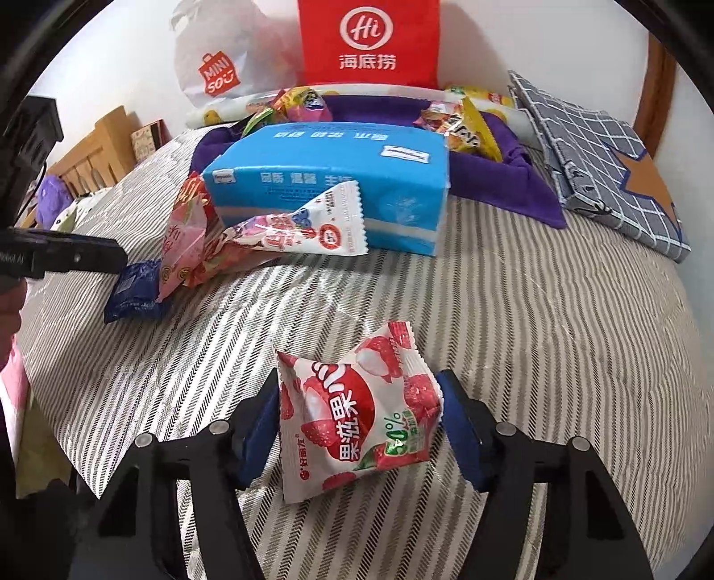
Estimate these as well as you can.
depth of the snack-strewn bed at (535, 312)
Round it. Say it as you would aloud.
Answer:
fourteen centimetres
The spot at pixel (127, 318) is how far from the camera? Round it. Say it as you would aloud.
Answer:
fourteen centimetres
Is the distance from the camera to the lychee jelly packet at (357, 415) greater than the distance to the spot at pixel (208, 277)? Yes or no?
Answer:
no
In this picture, how far from the camera is the spot at pixel (232, 290)? Round it. Say it as you would aloud.
Answer:
fifteen centimetres
the spot at pixel (305, 366) further from lens than the spot at pixel (583, 254)
Yes or no?
Answer:
no
Distance of the spot at pixel (385, 273) from the lens? Round it. Say it as you would aloud.
Answer:
sixteen centimetres
Is it more than 7 centimetres from the camera to the spot at pixel (159, 381)? Yes or no?
Answer:
yes
Give me the direct distance from the snack-strewn bed at (535, 312) to the lychee jelly packet at (357, 415). Round it. Say it as you would aloud.
Answer:
twelve centimetres
